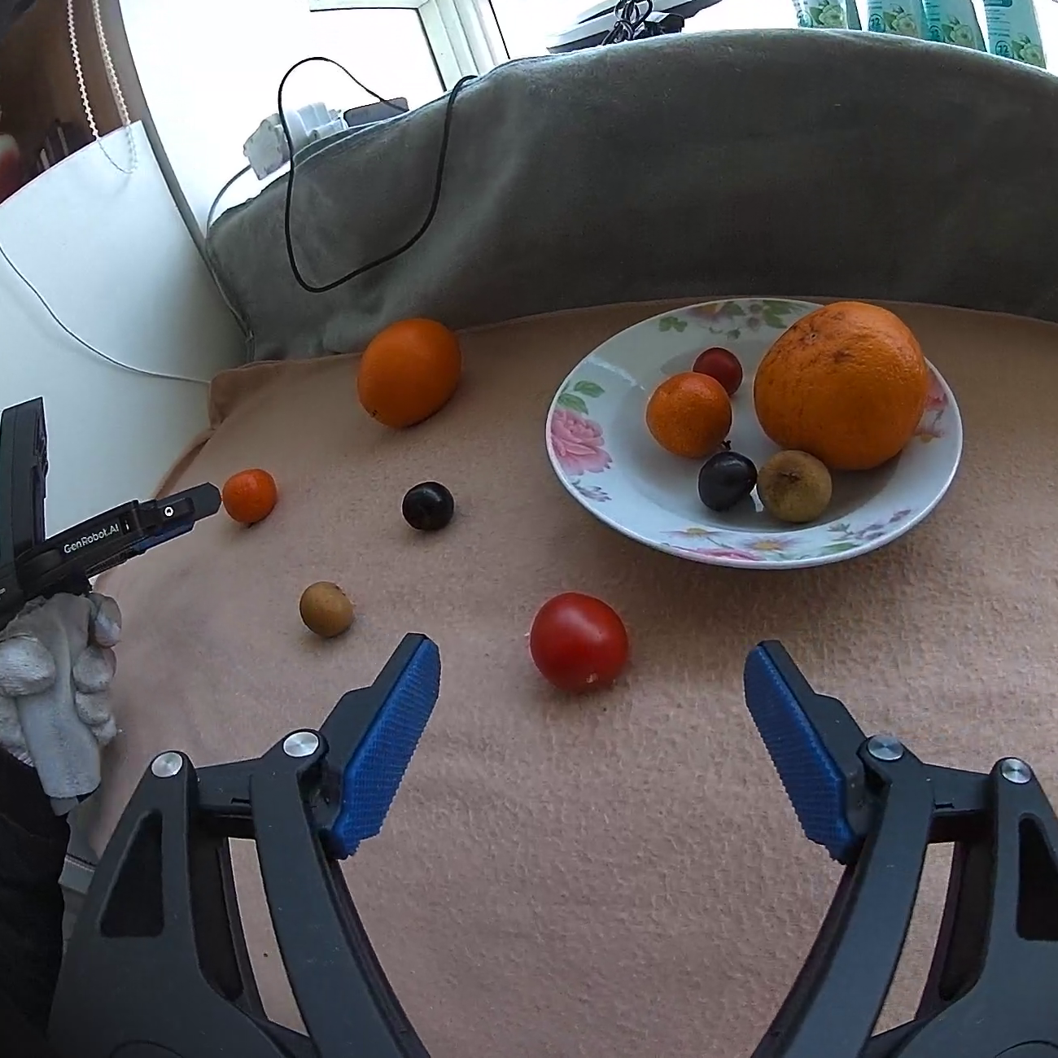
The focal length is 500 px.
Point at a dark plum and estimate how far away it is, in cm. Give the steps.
Location: (427, 505)
Opposite edges: (428, 481), (428, 531)
Size in pixels = 531 - 481 = 50 px
True size: about 2.4 cm
Depth = focal length * true size / size in pixels = 500 * 2.4 / 50 = 24.0 cm
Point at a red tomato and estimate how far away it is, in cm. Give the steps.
Location: (579, 640)
Opposite edges: (529, 642), (629, 642)
Size in pixels = 629 - 529 = 100 px
True size: about 3.2 cm
Depth = focal length * true size / size in pixels = 500 * 3.2 / 100 = 16.0 cm
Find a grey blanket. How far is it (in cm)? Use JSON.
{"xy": [747, 179], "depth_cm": 22.5}
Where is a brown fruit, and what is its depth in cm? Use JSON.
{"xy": [327, 608], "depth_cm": 19.5}
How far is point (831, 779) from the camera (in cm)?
6.3
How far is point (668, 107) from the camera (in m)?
0.202
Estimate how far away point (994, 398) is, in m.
0.193
